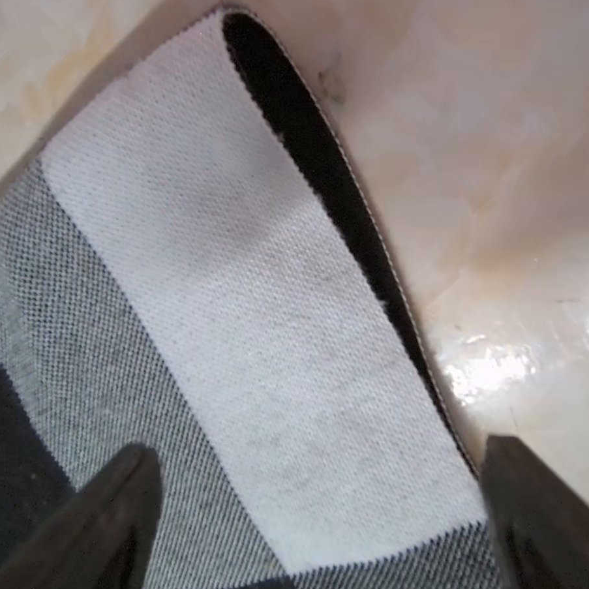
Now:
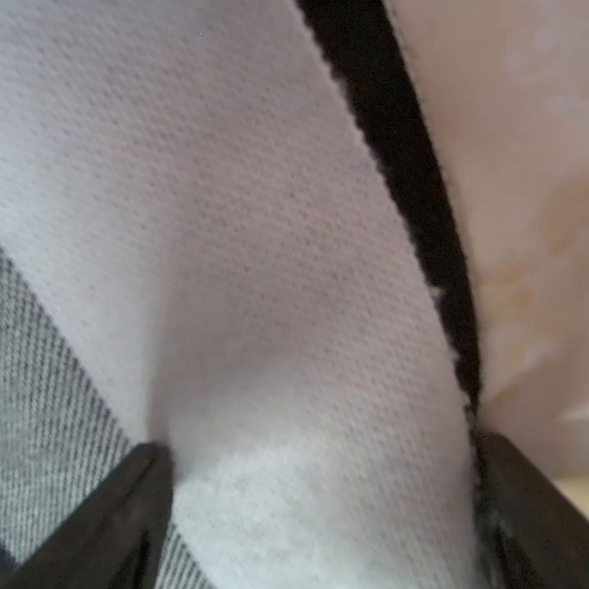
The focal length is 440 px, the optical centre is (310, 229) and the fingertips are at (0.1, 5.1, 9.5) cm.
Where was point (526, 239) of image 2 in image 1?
[433, 275]
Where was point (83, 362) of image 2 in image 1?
[172, 369]
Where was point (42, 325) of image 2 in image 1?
[147, 346]
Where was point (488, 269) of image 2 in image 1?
[415, 294]
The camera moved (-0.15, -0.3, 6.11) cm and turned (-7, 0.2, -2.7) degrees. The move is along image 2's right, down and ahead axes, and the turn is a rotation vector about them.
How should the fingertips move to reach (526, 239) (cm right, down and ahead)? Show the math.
Same point in image 1: (433, 275)
Lens distortion: small
Without the rotation = (433, 275) rotated by (7, -0.2, 2.7) degrees = (430, 227)
Disparity in x = 430 − 526 = -96 px
Pixels from centre = 430 − 310 = 120 px
Depth = (focal length × move right − pixels from centre × move ahead) / disparity = (440 × (-0.15) − 120 × 6.11) / (-96) = (-66 − 733.2) / (-96) = -799.2 / (-96) = 8.3 cm
Right of the camera = (x − centre x) × depth / focal length = (526 − 310) × 8.3 / 440 = 4.1 cm
Down from the camera = (y − centre y) × depth / focal length = (239 − 229) × 8.3 / 440 = 0.2 cm
From the fingertips = (right, down, depth) − fingertips = (4.1, 0.2, 8.3) − (0.1, 5.1, 9.5) = (4.0, -4.9, -1.2) cm
Between the fingers? no
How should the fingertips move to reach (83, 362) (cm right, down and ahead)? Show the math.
Same point in image 1: (172, 369)
Lens distortion: small
Without the rotation = (172, 369) rotated by (7, -0.2, 2.7) degrees = (169, 305)
Disparity in x = 169 − 83 = 86 px
Pixels from centre = 169 − 310 = -141 px
Depth = (focal length × move right − pixels from centre × move ahead) / disparity = (440 × (-0.15) − (-141) × 6.11) / 86 = (-66 − (-861.51)) / 86 = 795.51 / 86 = 9.3 cm
Right of the camera ≈ -4.8 cm
Down from the camera ≈ 2.6 cm
From the fingertips = (right, down, depth) − fingertips = (-4.8, 2.6, 9.3) − (0.1, 5.1, 9.5) = (-4.9, -2.5, -0.2) cm
Between the fingers? no
